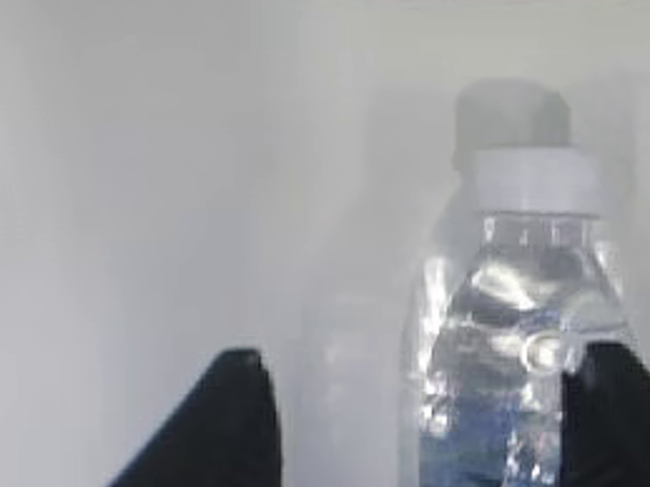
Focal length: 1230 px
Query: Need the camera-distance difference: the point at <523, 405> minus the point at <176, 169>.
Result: -5.4 cm
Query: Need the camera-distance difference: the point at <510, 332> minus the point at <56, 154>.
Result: -5.1 cm
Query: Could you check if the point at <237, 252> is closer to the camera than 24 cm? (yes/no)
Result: no
